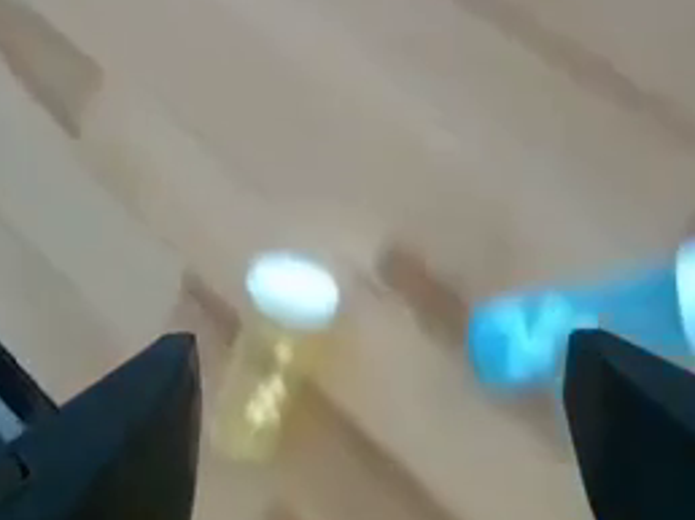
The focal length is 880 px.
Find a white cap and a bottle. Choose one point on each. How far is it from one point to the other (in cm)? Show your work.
White cap: at (292, 286), depth ≈ 26.5 cm
Bottle: at (276, 359), depth ≈ 28.9 cm
Offset in the image plane ≈ 2.7 cm
Depth offset = 28.9 - 26.5 = 2.4 cm
Distance = √(offset in the image plane² + depth offset²) = √(2.7² + 2.4²) = 3.6 cm
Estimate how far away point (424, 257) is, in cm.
25.5
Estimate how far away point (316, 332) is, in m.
0.28
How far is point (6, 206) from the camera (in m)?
0.35
